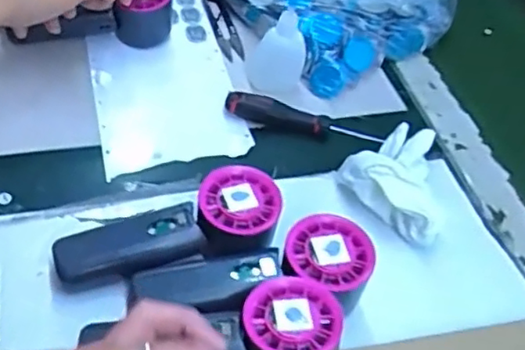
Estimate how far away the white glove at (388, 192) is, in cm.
49.2
